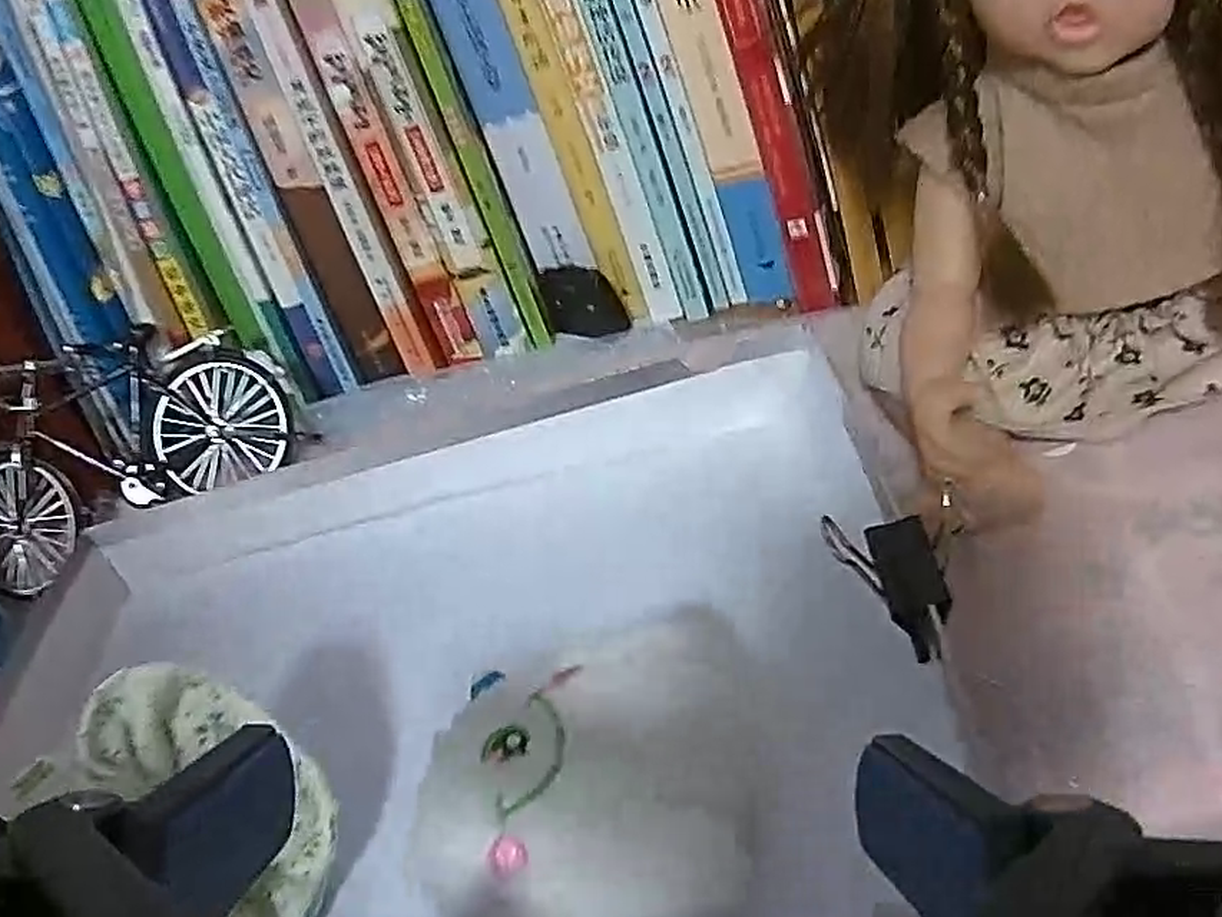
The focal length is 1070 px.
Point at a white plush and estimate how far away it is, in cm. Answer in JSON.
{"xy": [598, 793], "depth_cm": 21.8}
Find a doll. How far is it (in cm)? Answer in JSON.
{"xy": [1073, 118], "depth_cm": 28.3}
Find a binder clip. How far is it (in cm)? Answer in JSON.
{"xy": [896, 560], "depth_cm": 25.3}
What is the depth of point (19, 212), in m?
0.428
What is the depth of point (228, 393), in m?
0.457
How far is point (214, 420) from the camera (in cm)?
45.6
